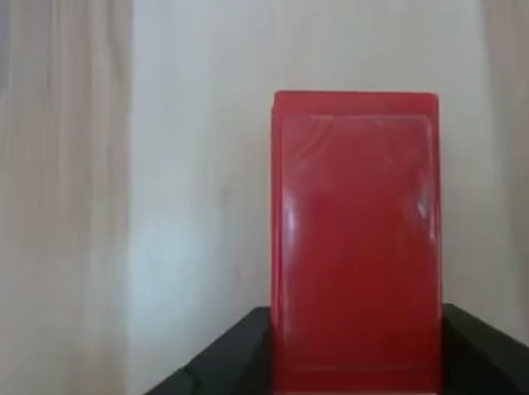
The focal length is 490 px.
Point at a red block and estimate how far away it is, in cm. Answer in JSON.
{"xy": [355, 159], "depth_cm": 9.7}
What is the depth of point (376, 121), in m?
0.098
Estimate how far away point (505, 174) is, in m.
0.131
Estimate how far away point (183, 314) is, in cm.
12.4
